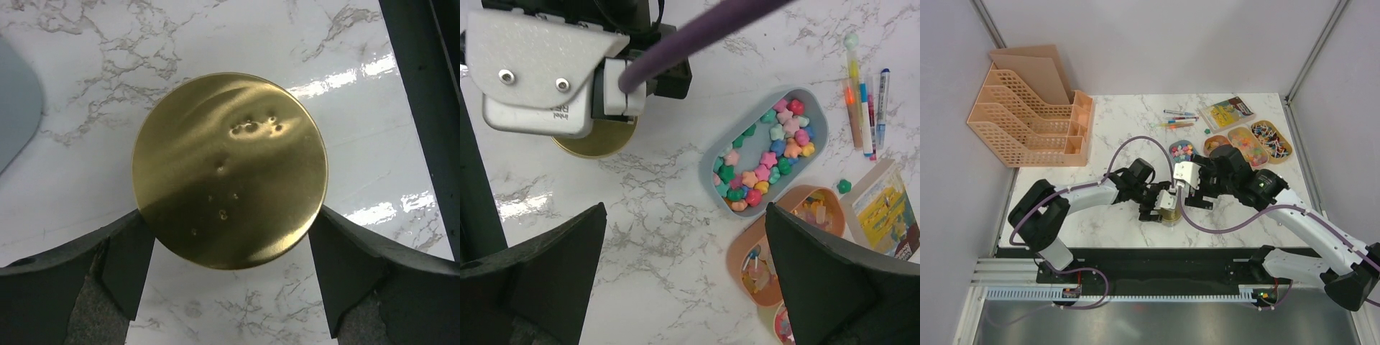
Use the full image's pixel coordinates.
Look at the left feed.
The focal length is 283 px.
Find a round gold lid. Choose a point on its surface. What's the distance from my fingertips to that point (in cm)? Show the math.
Where the fingertips would meet: at (231, 208), depth ≈ 14.9 cm
Round gold lid: at (230, 172), depth ≈ 11.0 cm
Ahead = object depth − fingertip depth = 11.0 − 14.9 = -3.9 cm
Right of the fingertips ≈ 0.0 cm
Down from the fingertips ≈ -1.9 cm
Straight-line distance = √(ahead² + right² + down²) = √((-3.9)² + 0.0² + (-1.9)²) = 4.3 cm
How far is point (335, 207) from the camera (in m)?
0.177
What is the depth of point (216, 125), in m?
0.112
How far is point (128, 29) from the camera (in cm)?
18.8
